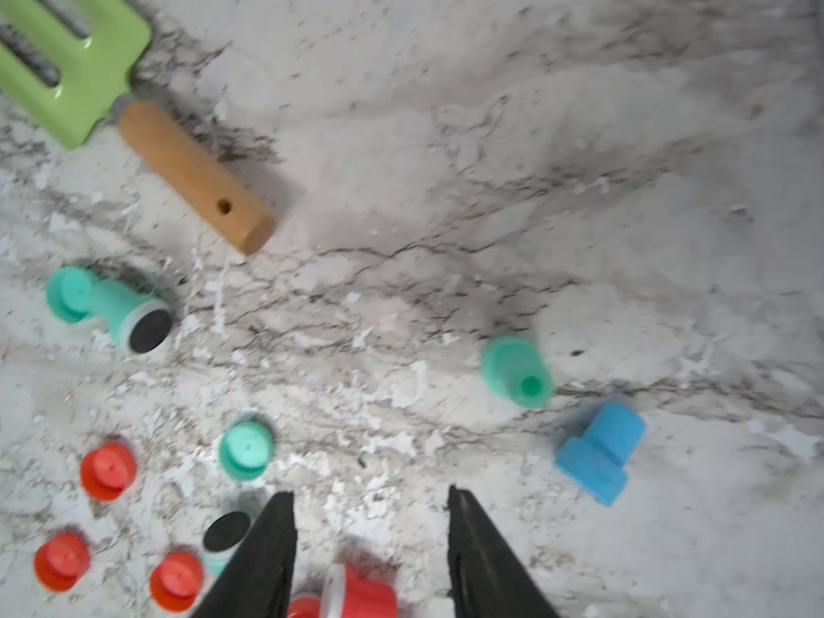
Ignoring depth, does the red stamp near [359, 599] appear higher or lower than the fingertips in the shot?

The red stamp near [359, 599] is lower in the shot.

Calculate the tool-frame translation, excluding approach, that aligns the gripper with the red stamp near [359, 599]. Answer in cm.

The gripper should go 0.2 cm left and 10.3 cm down.

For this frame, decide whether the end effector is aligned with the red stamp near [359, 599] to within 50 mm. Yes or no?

no

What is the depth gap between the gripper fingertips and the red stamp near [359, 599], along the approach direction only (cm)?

3.5 cm along the approach axis.

